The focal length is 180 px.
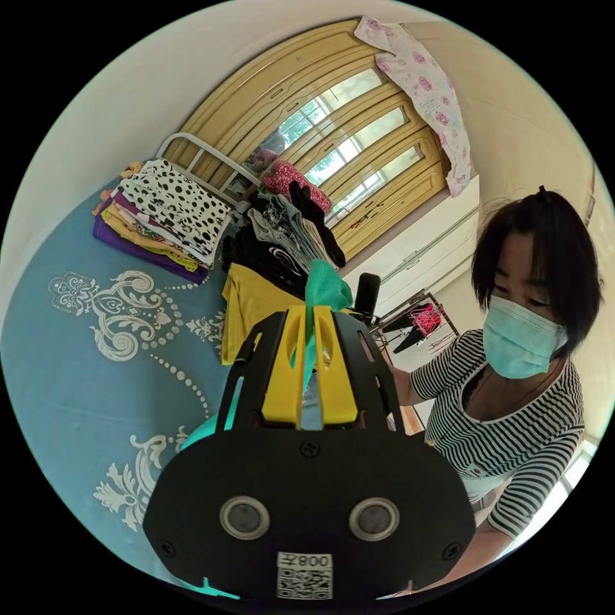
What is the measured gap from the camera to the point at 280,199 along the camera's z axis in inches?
27.83

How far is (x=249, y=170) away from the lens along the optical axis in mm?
1048

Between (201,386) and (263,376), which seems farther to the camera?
(201,386)

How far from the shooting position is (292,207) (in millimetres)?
618

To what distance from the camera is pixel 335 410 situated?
0.209 feet

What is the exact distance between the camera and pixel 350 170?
1331 mm

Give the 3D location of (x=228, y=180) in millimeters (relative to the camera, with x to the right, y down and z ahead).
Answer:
(-625, -1013, 1060)

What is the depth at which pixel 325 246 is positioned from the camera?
0.804 m

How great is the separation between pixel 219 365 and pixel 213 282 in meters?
0.343

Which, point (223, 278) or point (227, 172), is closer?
point (223, 278)

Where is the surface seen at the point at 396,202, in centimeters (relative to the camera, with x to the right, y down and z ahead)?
(96.2, -123.0, 164.3)

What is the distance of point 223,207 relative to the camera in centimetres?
68.4

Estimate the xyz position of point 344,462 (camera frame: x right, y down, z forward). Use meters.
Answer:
(0.011, 0.045, 0.043)

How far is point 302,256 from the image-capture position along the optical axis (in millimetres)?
787

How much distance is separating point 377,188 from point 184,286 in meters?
1.962

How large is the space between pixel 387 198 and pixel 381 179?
0.698 ft

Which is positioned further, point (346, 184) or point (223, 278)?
point (346, 184)

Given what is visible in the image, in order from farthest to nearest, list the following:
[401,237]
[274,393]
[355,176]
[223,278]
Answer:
[401,237], [355,176], [223,278], [274,393]

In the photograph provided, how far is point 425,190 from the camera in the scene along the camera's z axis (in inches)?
59.16

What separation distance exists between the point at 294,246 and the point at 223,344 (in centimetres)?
48.2

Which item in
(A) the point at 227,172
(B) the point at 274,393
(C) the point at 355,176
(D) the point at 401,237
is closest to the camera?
(B) the point at 274,393

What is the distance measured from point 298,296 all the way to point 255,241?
36.1 cm

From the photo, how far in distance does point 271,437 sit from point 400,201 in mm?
2276
